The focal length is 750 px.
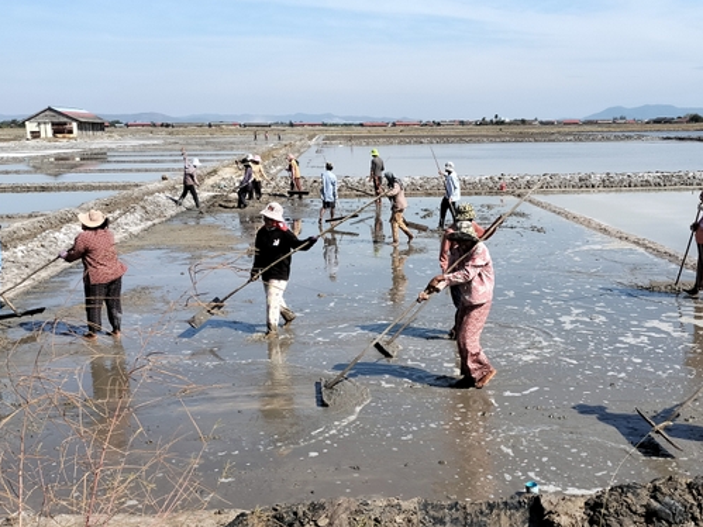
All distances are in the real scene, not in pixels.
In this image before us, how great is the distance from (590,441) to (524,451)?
52 centimetres

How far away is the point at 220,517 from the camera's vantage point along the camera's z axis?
4242mm

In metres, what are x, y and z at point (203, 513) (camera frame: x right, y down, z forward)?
(-0.82, 1.41, 4.31)

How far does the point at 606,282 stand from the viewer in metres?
10.2

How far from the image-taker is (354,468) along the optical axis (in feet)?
16.4

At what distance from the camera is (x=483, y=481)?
4.73m

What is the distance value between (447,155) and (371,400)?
130 feet

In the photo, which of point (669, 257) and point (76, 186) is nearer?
point (669, 257)

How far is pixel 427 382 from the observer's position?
259 inches

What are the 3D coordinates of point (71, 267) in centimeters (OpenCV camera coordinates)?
(-436, 6, 1227)

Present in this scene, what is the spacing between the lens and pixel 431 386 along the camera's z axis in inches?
255

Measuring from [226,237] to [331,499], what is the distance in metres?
10.8

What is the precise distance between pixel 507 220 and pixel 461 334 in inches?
431

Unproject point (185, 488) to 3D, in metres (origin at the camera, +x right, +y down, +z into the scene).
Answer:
(-1.01, 1.38, 4.72)

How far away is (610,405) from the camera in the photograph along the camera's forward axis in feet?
19.4

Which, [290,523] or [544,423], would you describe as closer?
[290,523]

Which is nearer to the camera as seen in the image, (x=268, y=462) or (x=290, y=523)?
(x=290, y=523)

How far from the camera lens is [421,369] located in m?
6.94

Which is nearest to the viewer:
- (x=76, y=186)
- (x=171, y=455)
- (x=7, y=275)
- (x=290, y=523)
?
(x=290, y=523)

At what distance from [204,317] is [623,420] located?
4624 mm

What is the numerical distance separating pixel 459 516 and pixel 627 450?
1.61 m

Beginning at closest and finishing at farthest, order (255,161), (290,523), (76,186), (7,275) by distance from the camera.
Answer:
1. (290,523)
2. (7,275)
3. (255,161)
4. (76,186)

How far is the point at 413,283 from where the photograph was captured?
10.4 m
